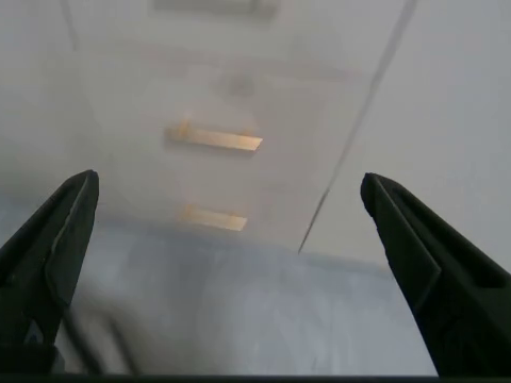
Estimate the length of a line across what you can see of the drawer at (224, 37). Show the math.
True size ≈ 40.7 cm
Edge pixels: (73, 37), (388, 37)
Apparent size = 388 - 73 = 315 px
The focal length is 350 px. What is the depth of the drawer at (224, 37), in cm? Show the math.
Depth = focal length · true size / apparent size = 350 · 40.7 / 315 = 45.2 cm
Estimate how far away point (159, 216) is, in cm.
80.3
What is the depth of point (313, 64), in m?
0.450
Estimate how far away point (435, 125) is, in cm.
48.5
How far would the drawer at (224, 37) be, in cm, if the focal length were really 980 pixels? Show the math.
Depth = focal length · true size / apparent size = 980 · 40.7 / 315 = 126.6 cm
